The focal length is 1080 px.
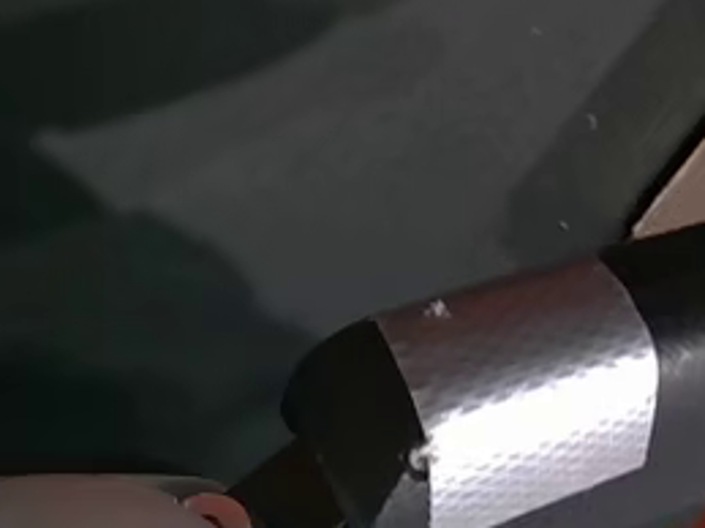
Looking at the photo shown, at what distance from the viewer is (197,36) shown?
0.541 ft

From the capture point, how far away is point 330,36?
0.596 feet

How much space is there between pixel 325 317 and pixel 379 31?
0.06 m

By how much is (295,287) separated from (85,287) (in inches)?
1.77

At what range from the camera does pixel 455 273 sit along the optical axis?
0.808 ft

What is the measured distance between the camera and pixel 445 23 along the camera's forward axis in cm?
19.7

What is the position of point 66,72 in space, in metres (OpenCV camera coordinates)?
(-0.038, -0.026, 0.155)

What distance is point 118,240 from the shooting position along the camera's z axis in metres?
0.18

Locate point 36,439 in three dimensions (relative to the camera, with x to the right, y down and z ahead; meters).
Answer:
(-0.052, 0.030, 0.192)

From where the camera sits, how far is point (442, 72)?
0.20 meters

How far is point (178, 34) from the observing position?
6.40 inches

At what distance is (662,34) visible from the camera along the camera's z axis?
0.25m

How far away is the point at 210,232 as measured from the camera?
190mm

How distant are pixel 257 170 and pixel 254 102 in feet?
0.04

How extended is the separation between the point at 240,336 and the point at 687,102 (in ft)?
0.45

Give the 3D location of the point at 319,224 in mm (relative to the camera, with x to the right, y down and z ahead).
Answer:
(-5, -7, 206)
